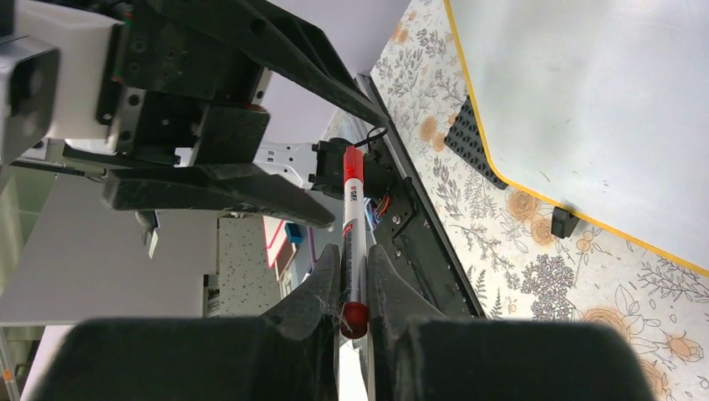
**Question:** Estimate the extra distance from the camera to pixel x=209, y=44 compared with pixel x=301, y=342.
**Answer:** 13.1cm.

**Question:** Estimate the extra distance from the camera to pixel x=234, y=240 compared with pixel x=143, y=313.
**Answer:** 49.4cm.

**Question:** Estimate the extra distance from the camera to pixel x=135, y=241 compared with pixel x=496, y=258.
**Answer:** 186.4cm.

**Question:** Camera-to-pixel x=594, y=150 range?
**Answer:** 26.3cm.

